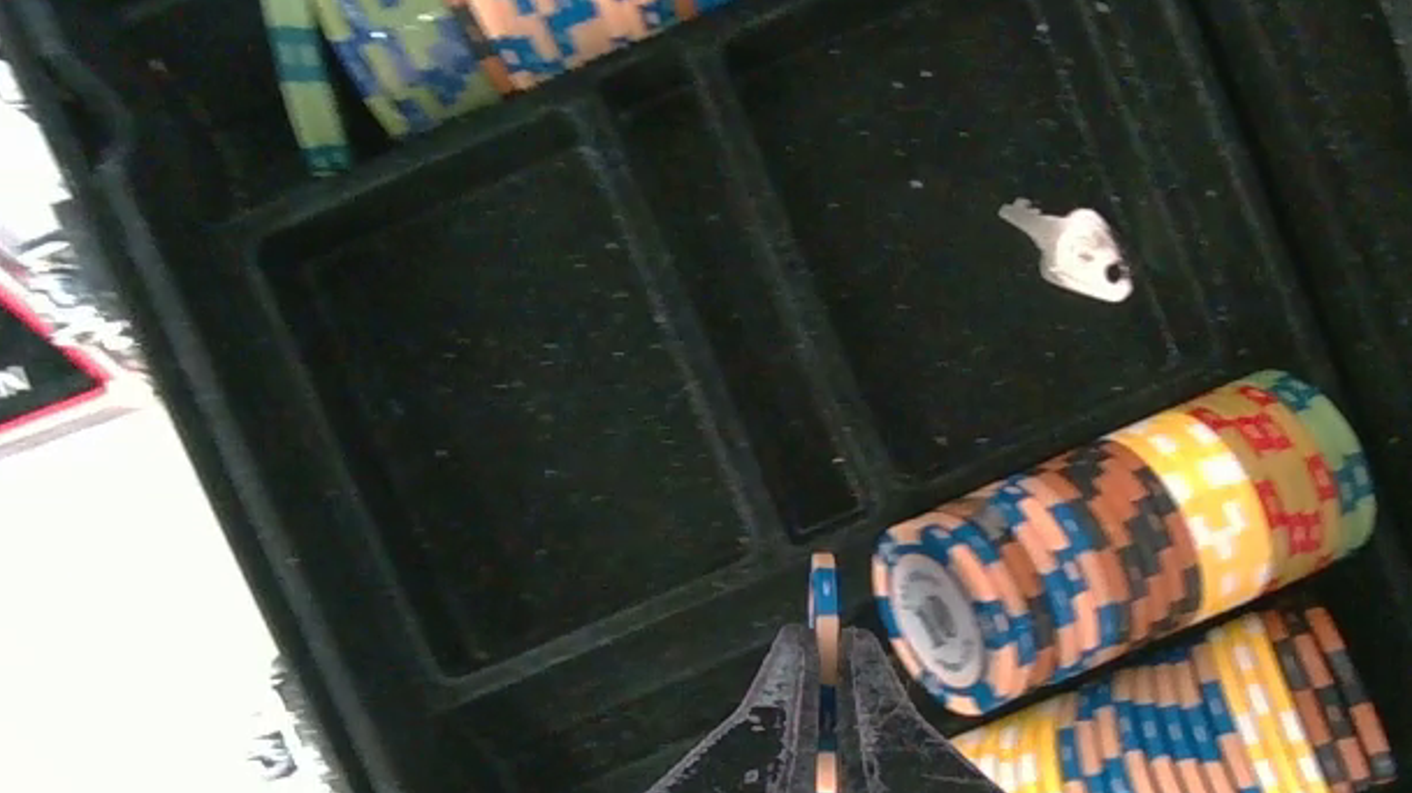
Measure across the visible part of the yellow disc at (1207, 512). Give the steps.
Actual size ~ 3.8 cm
Opposite edges: (1159, 413), (1250, 599)
Size in the image = sqrt((1250 - 1159)**2 + (599 - 413)**2) = 207 px
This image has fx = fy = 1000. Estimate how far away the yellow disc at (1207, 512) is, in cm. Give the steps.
Depth = focal length * actual size / size in the image = 1000 * 3.8 / 207 = 18.4 cm
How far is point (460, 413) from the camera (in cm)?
21.0
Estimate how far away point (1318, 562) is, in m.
0.18
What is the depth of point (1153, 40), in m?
0.18
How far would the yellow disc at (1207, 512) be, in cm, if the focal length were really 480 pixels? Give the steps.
Depth = focal length * actual size / size in the image = 480 * 3.8 / 207 = 8.8 cm
